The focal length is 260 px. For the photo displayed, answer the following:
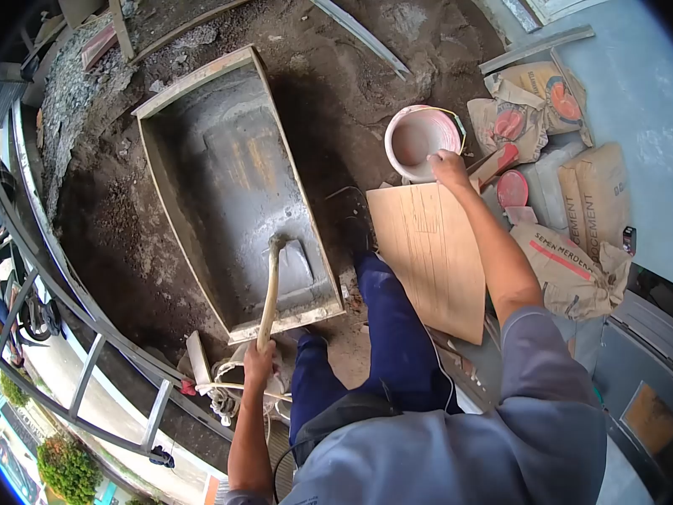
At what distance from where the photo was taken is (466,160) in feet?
3.273

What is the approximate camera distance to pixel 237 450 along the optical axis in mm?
354

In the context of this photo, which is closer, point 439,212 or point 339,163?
point 439,212

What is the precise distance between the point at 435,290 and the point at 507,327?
24.39 inches

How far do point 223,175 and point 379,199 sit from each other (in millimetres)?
627

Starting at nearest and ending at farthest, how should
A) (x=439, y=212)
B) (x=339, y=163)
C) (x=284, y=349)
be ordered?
1. (x=439, y=212)
2. (x=339, y=163)
3. (x=284, y=349)

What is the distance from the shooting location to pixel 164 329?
3.792 feet

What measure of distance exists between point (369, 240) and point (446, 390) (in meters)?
0.743

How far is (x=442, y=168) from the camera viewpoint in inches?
19.28

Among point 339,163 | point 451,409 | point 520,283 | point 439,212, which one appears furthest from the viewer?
point 339,163

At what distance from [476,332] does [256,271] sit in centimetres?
90.6

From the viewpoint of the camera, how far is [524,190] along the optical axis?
2.749 ft

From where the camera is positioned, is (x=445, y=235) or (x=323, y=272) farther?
(x=323, y=272)

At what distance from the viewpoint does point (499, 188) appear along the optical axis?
84.9 cm

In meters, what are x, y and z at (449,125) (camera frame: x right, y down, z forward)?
(0.409, -0.468, 0.798)

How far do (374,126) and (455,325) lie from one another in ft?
2.745

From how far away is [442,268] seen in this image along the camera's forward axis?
82.9 centimetres

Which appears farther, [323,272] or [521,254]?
[323,272]

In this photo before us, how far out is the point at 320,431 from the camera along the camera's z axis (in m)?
0.361

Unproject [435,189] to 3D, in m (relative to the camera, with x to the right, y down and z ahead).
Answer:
(0.306, -0.197, 0.744)

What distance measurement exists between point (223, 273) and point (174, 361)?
76.1 cm

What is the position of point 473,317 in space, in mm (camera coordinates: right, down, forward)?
(460, 217, 765)

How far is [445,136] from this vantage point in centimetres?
86.0
